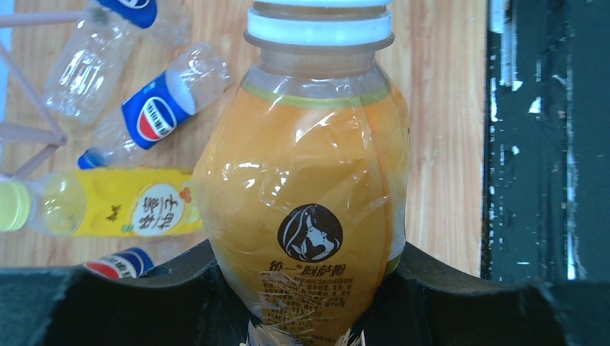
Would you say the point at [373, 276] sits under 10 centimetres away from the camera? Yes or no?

yes

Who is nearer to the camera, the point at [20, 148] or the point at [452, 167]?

the point at [452, 167]

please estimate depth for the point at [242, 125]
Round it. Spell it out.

six centimetres

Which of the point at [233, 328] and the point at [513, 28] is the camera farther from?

the point at [513, 28]

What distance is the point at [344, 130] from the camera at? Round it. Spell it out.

six centimetres

